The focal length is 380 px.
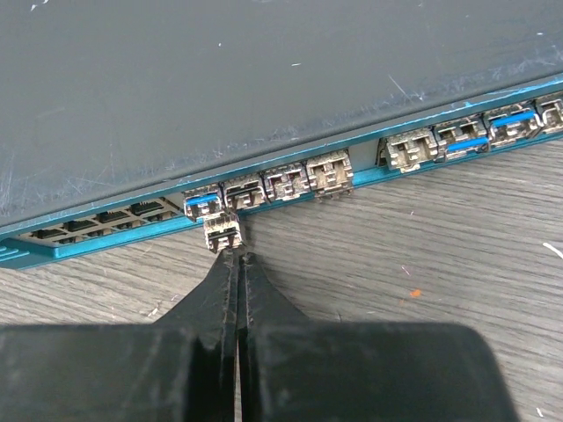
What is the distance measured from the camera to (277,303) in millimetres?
93

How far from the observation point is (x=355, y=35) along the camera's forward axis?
0.120 meters

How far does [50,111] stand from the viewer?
13.3cm

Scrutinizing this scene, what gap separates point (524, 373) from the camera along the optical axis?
12.8 centimetres

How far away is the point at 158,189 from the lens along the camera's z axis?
118 mm

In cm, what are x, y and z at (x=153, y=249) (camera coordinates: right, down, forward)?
(-5.5, 1.7, 16.0)

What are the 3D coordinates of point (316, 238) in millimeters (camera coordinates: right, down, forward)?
(13, 11, 150)

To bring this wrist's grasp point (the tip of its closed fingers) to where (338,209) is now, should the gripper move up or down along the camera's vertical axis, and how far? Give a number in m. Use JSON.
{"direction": "up", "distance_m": 0.020}

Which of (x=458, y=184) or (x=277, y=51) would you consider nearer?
(x=277, y=51)

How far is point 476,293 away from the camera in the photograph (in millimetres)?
136

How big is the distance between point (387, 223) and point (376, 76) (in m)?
0.056

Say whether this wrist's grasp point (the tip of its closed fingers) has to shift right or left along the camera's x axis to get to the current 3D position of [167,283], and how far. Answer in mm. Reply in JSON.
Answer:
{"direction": "left", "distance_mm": 31}

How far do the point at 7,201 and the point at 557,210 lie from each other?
0.632 feet

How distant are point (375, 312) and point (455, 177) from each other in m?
0.059

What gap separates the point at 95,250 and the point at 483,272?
0.506 ft

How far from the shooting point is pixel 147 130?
124 mm

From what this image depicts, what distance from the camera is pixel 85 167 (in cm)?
12.5

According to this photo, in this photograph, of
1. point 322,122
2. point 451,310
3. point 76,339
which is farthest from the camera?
point 451,310

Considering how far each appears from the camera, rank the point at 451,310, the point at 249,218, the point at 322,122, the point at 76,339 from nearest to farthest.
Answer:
the point at 76,339 < the point at 322,122 < the point at 451,310 < the point at 249,218

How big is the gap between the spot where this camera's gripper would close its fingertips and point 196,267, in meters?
0.020

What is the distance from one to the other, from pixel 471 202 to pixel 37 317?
0.186 meters

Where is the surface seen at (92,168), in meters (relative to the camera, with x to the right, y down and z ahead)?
(-0.064, -0.015, 0.124)

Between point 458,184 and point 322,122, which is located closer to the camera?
point 322,122

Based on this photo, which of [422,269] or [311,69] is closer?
[311,69]

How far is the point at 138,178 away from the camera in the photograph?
120mm

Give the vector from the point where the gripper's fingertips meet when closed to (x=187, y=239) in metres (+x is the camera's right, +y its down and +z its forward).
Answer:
(-0.023, -0.008, 0.010)

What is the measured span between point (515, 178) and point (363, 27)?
0.077 meters
